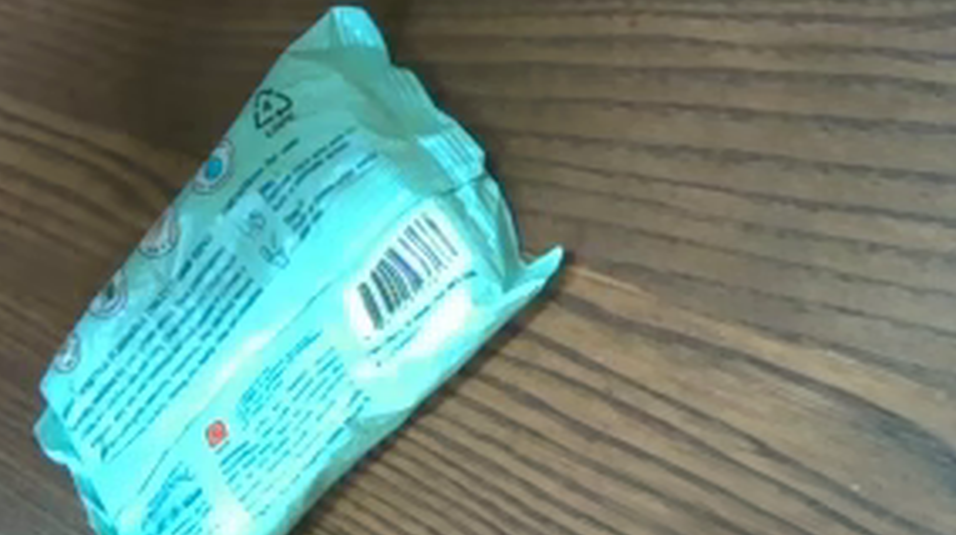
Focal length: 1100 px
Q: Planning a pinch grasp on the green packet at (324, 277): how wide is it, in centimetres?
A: 6.8 cm
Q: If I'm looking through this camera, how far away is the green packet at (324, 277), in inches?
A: 8.8 in
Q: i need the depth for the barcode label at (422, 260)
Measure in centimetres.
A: 21.4 cm
